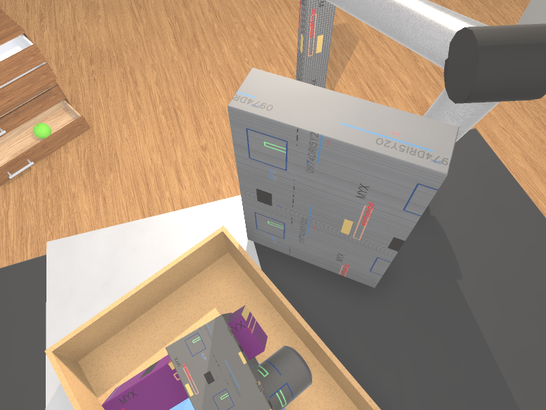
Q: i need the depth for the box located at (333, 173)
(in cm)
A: 39.3 cm.
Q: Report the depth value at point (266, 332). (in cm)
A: 55.0 cm.
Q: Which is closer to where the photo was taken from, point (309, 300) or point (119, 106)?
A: Point (309, 300).
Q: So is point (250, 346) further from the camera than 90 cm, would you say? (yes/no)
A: No.
